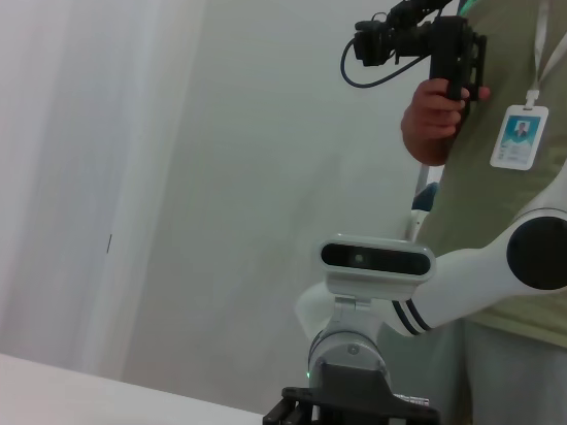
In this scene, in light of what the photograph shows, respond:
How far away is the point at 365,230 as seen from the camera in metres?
1.673

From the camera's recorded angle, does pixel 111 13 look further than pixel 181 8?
No

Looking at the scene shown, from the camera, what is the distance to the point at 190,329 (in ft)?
5.320

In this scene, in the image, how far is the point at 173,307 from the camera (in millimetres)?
1613

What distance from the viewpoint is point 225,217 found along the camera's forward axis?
1.627m

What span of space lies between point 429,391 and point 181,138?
2.932ft

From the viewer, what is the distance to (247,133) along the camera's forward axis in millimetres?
1632

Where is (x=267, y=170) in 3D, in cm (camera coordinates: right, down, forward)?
(-4.2, -10.9, 163.8)

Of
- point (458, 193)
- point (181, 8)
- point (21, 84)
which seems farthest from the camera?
point (181, 8)

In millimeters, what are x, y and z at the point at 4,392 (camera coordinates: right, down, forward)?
(-324, 210, 732)

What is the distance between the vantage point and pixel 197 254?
1618 mm

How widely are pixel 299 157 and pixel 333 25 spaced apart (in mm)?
352

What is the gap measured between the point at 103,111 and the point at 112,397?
0.505 meters

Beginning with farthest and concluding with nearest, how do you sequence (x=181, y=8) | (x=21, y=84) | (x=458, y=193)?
(x=181, y=8), (x=458, y=193), (x=21, y=84)

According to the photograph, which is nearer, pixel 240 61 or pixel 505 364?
pixel 505 364

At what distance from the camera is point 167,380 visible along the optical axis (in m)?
1.620

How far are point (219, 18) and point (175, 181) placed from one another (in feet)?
1.420

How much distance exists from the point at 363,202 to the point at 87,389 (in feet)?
3.333

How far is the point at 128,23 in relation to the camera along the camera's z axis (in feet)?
3.628

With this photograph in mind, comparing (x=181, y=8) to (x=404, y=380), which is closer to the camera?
(x=404, y=380)

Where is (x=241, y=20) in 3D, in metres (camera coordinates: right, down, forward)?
(-0.108, -0.496, 1.625)

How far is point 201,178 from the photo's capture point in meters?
1.618

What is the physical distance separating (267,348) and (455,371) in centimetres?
69.9
